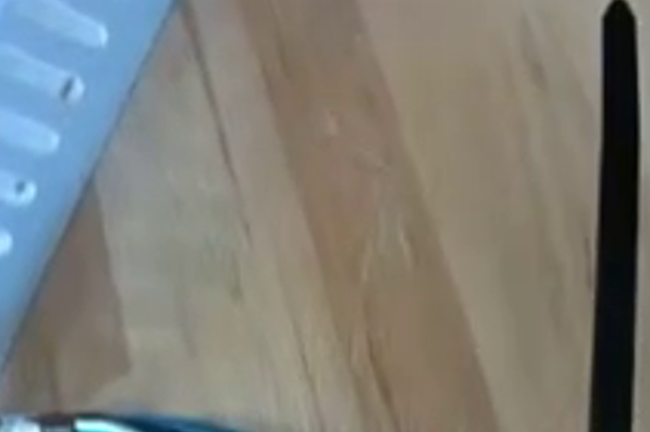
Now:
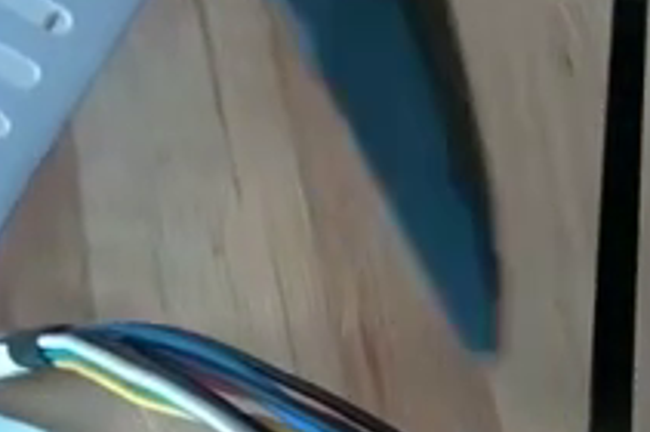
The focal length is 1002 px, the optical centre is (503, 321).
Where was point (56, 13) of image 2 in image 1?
[70, 81]
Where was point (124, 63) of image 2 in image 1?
[137, 120]
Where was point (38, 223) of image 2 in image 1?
[72, 280]
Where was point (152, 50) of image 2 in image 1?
[161, 106]
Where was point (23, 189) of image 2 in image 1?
[53, 250]
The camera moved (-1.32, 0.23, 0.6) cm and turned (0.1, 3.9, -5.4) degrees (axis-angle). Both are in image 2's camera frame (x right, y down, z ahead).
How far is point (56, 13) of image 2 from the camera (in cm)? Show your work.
Same point in image 1: (70, 81)
Lens distortion: small
Without the rotation = (70, 81) rotated by (-0.1, -3.9, 5.4) degrees = (12, 31)
Shift in x = 12 − 56 = -44 px
Pixels from centre = 12 − 503 = -491 px
Depth = (focal length × move right − pixels from centre × move ahead) / shift = (1002 × (-1.32) − (-491) × 0.6) / (-44) = (-1322.64 − (-294.6)) / (-44) = -1028.04 / (-44) = 23.4 cm
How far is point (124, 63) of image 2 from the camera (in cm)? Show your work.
Same point in image 1: (137, 120)
Lens distortion: small
Without the rotation = (137, 120) rotated by (-0.1, -3.9, 5.4) degrees = (79, 79)
Shift in x = 79 − 124 = -45 px
Pixels from centre = 79 − 503 = -424 px
Depth = (focal length × move right − pixels from centre × move ahead) / shift = (1002 × (-1.32) − (-424) × 0.6) / (-45) = (-1322.64 − (-254.4)) / (-45) = -1068.24 / (-45) = 23.7 cm
